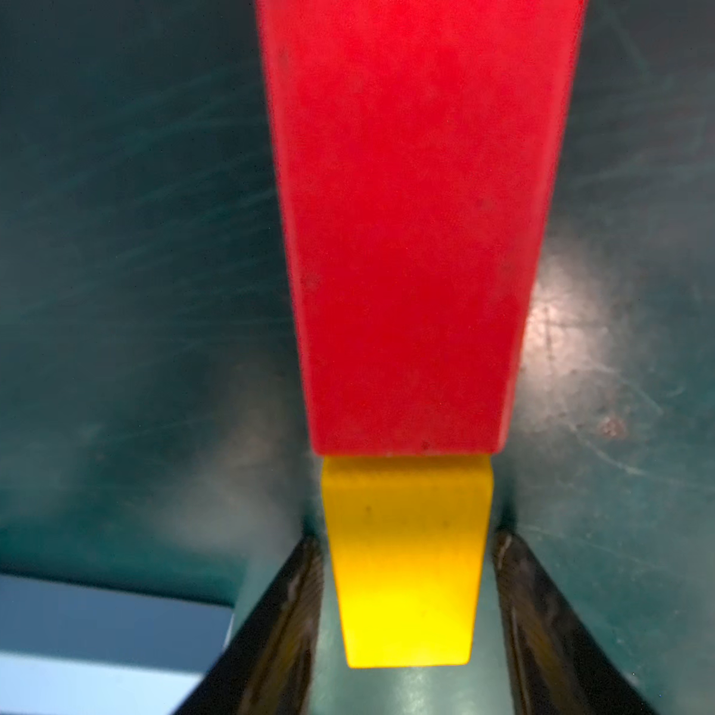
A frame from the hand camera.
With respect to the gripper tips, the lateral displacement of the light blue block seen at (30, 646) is 3.2 in to the left.
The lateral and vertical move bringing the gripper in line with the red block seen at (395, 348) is 0.2 in to the left and 2.6 in up.
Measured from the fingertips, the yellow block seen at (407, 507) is 1.5 in away.
